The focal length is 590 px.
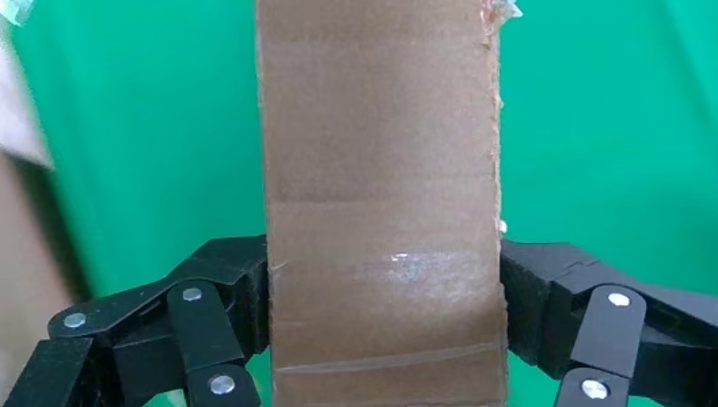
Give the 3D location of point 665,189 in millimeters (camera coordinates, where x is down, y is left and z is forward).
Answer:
(-13, -286, 563)

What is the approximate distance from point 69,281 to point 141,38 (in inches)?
8.13

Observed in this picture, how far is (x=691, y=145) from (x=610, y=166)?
8.8 centimetres

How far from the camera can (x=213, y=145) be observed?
48.3 centimetres

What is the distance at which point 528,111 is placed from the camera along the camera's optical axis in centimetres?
54.2

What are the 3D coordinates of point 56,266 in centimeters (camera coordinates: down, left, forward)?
(5.1, 24.4, 46.3)

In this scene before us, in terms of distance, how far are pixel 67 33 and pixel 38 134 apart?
3.36 inches

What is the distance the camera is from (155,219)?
0.475 metres

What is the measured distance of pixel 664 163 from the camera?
1.855ft

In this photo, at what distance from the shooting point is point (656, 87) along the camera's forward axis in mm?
565

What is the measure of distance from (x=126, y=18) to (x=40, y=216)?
0.575 feet

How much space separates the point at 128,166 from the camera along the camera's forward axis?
472 millimetres

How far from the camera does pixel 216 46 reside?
0.484 metres

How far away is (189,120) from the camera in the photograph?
0.481 m

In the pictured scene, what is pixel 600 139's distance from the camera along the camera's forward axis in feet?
1.819

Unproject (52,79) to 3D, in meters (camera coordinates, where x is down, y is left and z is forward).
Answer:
(-0.100, 0.247, 0.461)

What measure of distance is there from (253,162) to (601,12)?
1.151 feet

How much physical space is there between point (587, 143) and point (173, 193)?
372 mm
